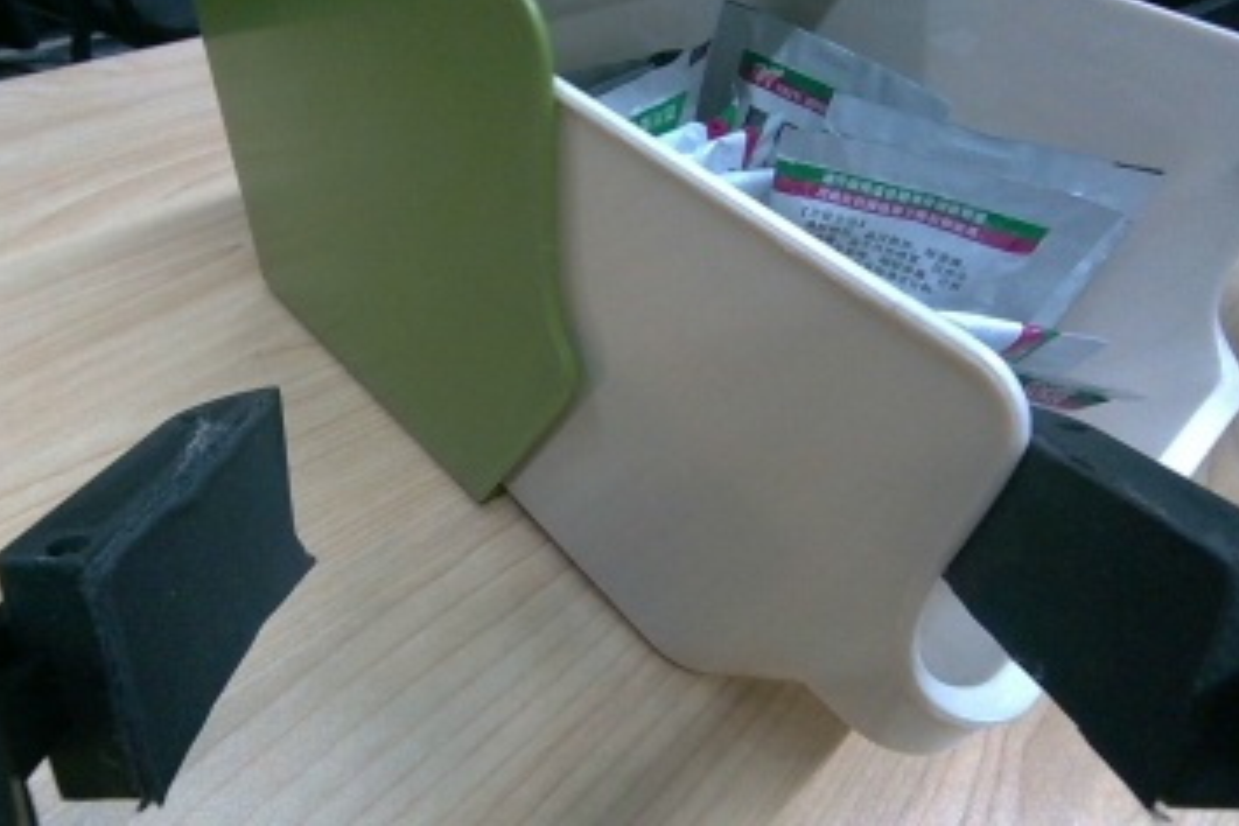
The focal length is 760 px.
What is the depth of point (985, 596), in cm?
8.0
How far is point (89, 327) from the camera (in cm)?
23.9
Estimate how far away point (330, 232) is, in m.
0.191
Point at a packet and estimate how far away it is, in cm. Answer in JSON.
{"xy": [985, 243], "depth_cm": 15.4}
